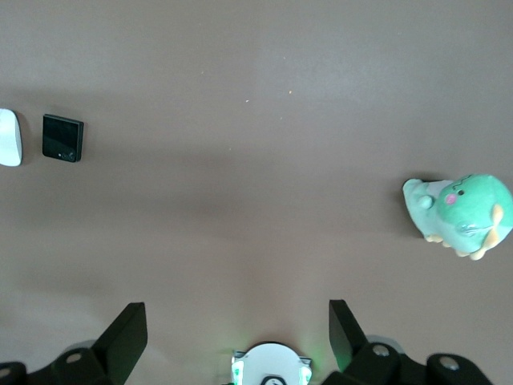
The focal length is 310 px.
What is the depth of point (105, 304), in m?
0.73
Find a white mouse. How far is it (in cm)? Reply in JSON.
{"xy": [10, 127], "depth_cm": 60.3}
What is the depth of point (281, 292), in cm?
70.0
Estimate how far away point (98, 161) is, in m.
0.64
